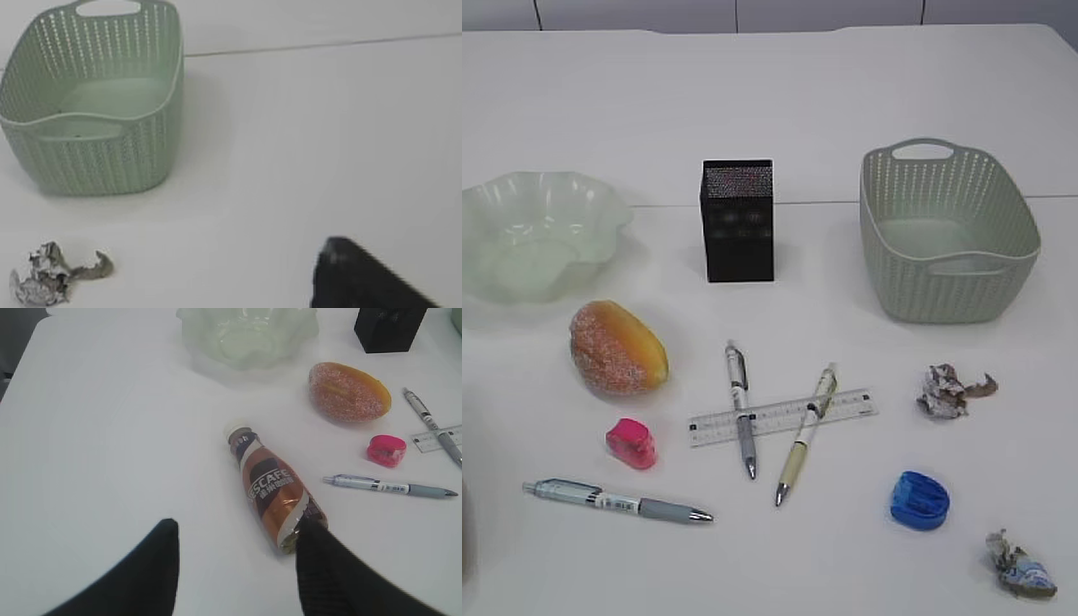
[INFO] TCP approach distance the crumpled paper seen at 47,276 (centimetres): 28.8
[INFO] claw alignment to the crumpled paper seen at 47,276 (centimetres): left by 6.4; down by 22.6
